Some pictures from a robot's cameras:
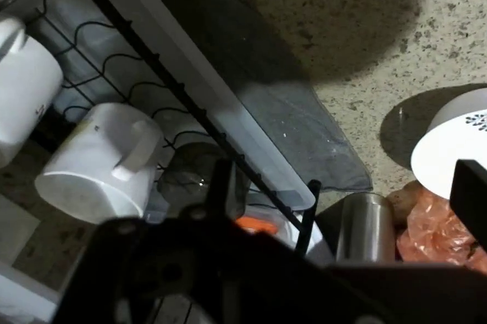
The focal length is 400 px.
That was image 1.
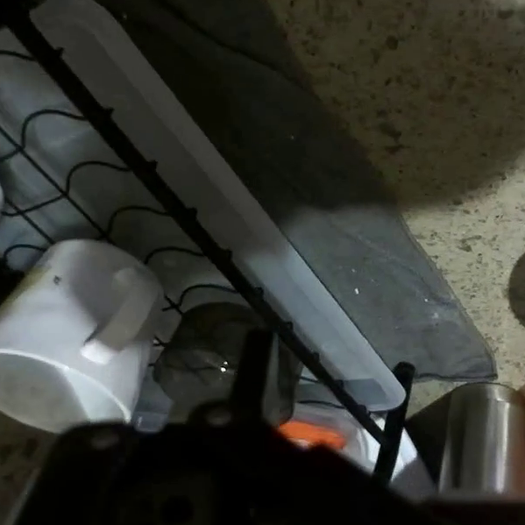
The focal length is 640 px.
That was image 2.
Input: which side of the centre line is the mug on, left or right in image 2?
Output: left
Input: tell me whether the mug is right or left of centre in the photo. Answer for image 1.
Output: left
